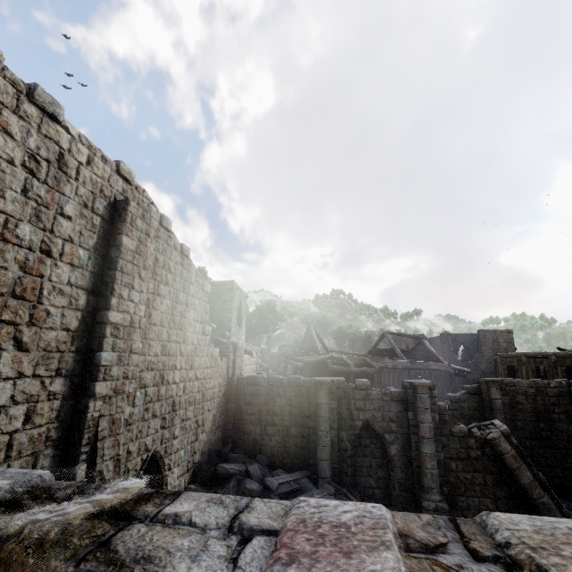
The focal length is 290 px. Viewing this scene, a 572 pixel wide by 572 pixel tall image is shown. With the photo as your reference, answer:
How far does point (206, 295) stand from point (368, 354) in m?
29.8

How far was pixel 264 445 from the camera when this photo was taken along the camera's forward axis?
14.4 metres

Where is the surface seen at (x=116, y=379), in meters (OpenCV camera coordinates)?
(-4.19, 2.31, 7.07)

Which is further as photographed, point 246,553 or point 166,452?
point 166,452

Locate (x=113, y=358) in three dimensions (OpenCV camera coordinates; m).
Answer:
(-4.18, 1.77, 6.95)

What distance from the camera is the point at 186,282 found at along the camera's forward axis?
37.0 ft

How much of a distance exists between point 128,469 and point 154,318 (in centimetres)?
424

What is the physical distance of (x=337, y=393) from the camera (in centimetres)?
1444

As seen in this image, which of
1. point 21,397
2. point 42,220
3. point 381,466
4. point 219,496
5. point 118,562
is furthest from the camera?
point 381,466

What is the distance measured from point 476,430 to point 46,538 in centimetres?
1685

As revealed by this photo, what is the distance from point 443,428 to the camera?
43.5 feet

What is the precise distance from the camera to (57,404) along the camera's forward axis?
6004 millimetres

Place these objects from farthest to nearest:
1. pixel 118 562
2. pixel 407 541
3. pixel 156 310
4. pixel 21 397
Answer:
pixel 156 310, pixel 21 397, pixel 407 541, pixel 118 562

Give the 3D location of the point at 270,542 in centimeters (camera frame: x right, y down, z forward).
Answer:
(-8, 123, 138)

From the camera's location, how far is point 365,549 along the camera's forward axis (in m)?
1.27

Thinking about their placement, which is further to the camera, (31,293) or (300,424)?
(300,424)

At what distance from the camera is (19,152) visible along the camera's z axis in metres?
5.37

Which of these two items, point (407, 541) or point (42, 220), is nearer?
point (407, 541)

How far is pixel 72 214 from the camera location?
6.44 meters

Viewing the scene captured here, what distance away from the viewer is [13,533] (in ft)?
4.29

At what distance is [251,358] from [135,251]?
12970 millimetres

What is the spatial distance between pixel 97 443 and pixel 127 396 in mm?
1249

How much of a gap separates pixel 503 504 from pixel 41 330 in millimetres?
17722
